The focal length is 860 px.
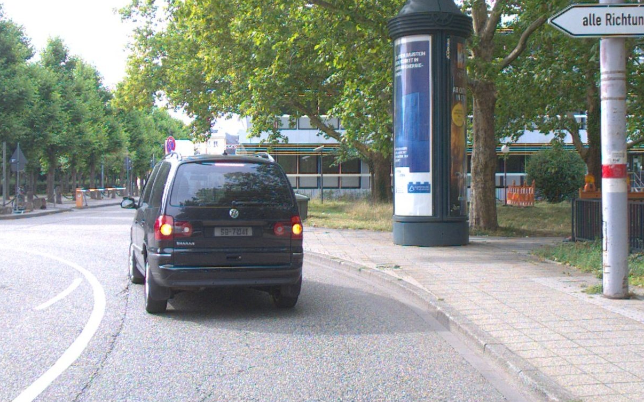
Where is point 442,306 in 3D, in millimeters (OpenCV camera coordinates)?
(1322, 1100, 9497)

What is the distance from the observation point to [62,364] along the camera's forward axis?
23.0 feet

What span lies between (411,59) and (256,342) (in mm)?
10143

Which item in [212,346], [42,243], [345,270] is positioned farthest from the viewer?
[42,243]

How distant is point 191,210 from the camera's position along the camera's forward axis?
348 inches

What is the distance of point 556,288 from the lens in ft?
34.3

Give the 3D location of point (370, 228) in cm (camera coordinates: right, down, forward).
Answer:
(123, 66, 2197)

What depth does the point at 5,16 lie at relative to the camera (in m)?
42.3

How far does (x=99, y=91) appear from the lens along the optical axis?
227 ft

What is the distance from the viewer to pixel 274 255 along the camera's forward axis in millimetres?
9024

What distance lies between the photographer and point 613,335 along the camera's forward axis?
7.55 m

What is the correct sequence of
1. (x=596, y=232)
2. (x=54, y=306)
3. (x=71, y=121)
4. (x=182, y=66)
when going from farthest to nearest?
1. (x=71, y=121)
2. (x=182, y=66)
3. (x=596, y=232)
4. (x=54, y=306)

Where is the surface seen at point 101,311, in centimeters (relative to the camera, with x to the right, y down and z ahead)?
(-253, 120, 989)

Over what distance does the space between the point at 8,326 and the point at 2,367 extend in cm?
200

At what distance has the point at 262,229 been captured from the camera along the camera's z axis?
9.04m

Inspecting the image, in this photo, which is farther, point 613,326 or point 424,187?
point 424,187

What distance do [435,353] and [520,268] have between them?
217 inches

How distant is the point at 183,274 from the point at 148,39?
30.3 m

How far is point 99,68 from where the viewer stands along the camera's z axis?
229ft

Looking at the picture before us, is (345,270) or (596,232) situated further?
(596,232)

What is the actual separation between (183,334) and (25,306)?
9.43 feet

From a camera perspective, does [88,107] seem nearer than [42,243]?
No

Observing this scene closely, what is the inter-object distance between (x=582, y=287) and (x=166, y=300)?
16.4 feet
